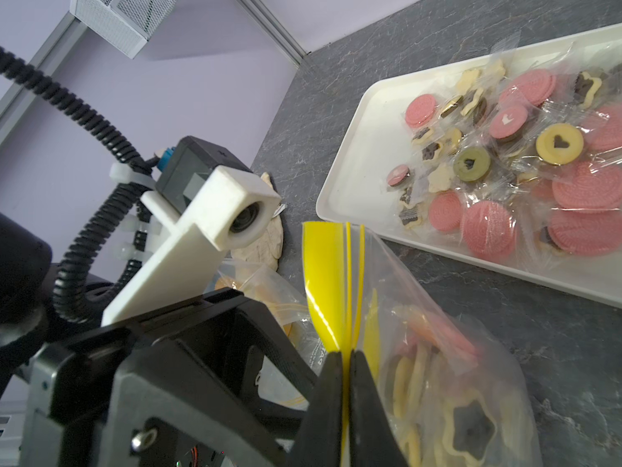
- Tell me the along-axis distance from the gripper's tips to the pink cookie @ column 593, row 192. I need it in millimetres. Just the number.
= 125
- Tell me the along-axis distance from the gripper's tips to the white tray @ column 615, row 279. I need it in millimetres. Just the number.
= 90
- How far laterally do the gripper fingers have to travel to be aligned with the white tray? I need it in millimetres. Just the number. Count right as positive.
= +186
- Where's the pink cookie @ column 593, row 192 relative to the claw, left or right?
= right
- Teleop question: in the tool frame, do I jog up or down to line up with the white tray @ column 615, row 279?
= down
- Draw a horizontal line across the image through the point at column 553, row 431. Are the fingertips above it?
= yes
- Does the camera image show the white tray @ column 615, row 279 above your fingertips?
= yes
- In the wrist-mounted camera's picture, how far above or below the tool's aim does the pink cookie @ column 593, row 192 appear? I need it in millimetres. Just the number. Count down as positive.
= -8
